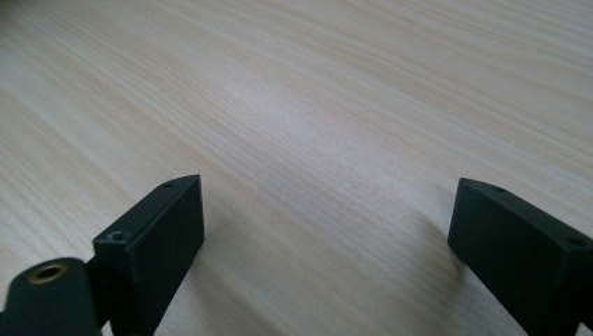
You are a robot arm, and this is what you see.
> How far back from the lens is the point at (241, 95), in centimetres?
12.8 cm.
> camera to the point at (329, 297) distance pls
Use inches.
3.6 in.
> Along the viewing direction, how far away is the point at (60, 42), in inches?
5.7 in.
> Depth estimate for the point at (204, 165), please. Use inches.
4.4 in.
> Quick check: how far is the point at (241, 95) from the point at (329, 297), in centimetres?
8.6 cm.
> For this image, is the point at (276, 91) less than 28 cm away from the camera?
Yes.
